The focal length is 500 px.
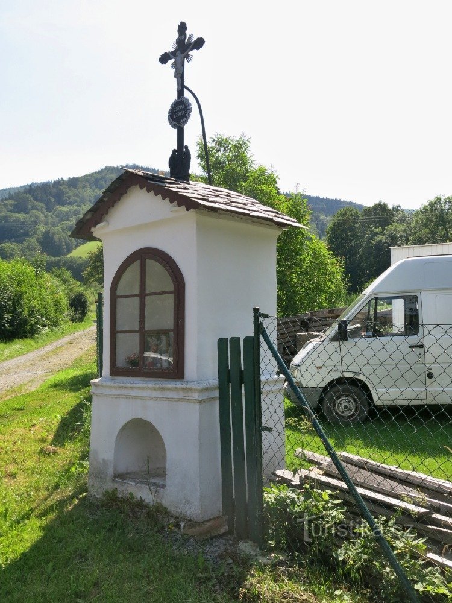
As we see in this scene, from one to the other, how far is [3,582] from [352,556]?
2665 mm

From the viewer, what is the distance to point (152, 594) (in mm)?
3518

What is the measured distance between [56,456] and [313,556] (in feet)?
15.0

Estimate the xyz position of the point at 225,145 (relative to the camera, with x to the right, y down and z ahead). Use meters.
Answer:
(-0.03, -5.23, 16.84)

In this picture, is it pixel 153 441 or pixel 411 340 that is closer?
pixel 153 441

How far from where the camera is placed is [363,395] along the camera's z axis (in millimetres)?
8102

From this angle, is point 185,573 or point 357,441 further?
point 357,441

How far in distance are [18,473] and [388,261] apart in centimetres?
4895

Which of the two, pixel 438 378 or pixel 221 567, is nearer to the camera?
pixel 221 567

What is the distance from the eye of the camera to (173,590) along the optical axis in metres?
3.49

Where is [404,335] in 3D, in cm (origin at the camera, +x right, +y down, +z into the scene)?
(288, 55, 808)

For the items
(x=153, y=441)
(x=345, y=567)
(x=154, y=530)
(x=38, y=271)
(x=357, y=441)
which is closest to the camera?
(x=345, y=567)

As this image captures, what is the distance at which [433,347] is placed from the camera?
26.4ft

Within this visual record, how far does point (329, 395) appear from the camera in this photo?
8328 millimetres

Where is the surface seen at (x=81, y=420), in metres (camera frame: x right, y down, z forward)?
(-2.44, 2.01, 8.48)

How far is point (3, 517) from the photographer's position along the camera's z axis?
16.8 ft

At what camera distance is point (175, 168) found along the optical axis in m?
5.85

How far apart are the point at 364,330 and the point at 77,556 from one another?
5659 millimetres

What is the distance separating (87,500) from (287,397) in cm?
416

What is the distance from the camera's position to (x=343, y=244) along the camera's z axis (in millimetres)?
56312

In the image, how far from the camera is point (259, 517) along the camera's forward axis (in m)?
4.01

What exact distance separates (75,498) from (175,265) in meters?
2.82

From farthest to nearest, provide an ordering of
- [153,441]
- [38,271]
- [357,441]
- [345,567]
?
[38,271], [357,441], [153,441], [345,567]
